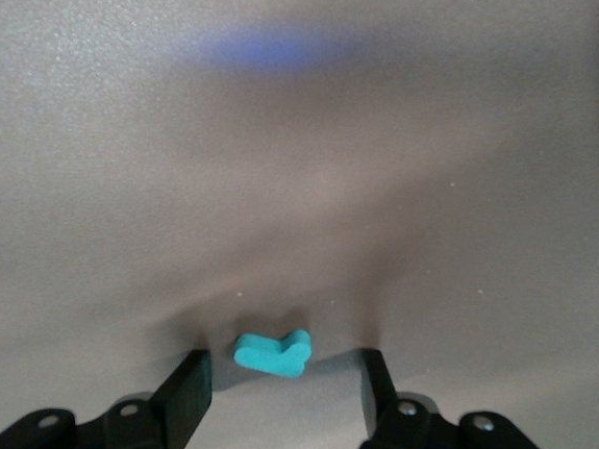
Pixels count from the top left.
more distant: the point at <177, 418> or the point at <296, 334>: the point at <296, 334>
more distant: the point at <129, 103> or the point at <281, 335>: the point at <281, 335>
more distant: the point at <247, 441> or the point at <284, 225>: the point at <247, 441>
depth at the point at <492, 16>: 11 cm
